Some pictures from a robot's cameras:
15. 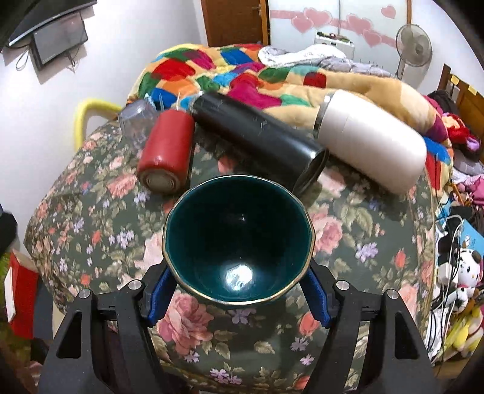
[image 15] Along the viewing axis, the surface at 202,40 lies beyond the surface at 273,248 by 183.2 centimeters.
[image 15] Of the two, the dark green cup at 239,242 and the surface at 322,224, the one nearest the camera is the dark green cup at 239,242.
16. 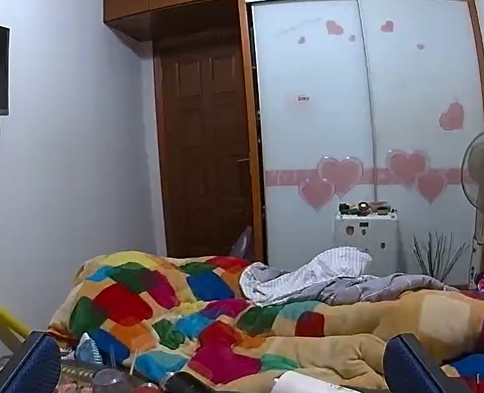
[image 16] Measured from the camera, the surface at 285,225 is 243.4 centimeters away.
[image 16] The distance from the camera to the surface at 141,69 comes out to 313.0 centimeters.
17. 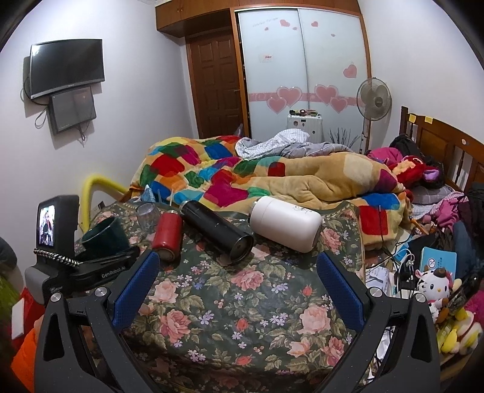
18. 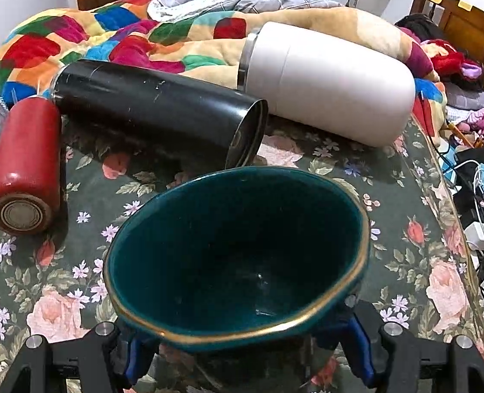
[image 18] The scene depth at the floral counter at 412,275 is 15.1 centimeters.
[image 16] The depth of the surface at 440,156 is 216.3 centimeters.
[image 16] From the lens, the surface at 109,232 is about 256.1 centimeters away.
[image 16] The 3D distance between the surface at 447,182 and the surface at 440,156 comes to 16.6 centimeters.
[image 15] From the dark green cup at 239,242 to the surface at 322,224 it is 10.0 centimeters.
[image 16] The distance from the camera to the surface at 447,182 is 216.4 centimeters.
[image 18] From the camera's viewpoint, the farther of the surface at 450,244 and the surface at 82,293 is the surface at 450,244.
